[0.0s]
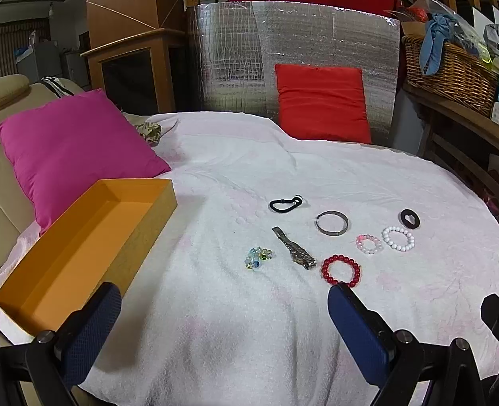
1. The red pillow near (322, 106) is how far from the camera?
36 inches
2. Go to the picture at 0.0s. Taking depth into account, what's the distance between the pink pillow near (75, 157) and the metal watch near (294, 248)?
20 inches
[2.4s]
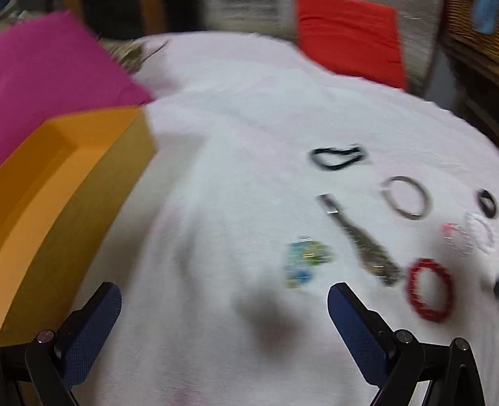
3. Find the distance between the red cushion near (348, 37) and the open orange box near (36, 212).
36 inches
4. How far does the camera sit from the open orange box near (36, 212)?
8 inches
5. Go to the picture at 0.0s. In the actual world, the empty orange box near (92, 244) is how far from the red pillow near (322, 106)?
37 inches
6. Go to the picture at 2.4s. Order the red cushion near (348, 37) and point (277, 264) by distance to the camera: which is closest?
point (277, 264)
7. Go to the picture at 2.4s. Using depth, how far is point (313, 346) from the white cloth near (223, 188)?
7 inches
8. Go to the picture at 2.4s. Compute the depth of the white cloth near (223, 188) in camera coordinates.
10 inches
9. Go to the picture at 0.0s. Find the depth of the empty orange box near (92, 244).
15 inches
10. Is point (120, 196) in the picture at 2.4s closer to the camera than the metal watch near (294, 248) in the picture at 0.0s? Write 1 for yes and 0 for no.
1
